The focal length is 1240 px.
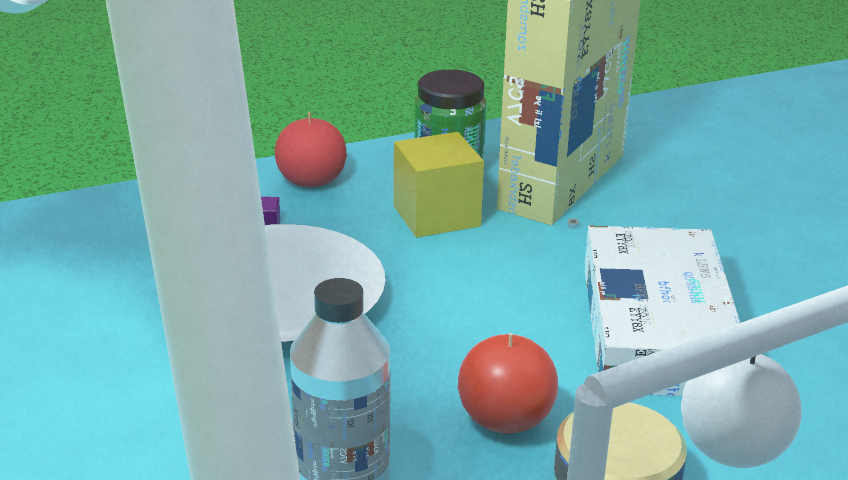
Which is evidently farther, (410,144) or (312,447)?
(410,144)

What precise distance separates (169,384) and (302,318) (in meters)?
0.12

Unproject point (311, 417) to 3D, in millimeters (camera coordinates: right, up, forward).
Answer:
(-70, -111, 773)

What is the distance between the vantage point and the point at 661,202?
45.65 inches

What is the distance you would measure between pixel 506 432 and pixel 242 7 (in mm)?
3068

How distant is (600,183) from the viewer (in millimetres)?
1190

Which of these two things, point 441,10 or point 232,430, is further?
point 441,10

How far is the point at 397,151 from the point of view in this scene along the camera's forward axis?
1104mm

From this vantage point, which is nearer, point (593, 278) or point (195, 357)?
point (195, 357)

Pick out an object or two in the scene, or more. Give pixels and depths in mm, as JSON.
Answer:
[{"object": "ball", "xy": [742, 412], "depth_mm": 433}, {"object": "can", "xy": [632, 446], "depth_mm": 807}]

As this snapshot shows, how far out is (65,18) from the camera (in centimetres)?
364.2

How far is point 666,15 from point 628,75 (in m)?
2.67

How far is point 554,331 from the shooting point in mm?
978

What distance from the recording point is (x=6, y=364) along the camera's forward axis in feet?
3.05

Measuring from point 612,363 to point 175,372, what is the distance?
0.49m

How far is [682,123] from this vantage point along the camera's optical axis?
4.288ft

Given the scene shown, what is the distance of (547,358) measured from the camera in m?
0.85

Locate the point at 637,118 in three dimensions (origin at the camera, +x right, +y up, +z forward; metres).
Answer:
(0.227, 0.129, 1.316)
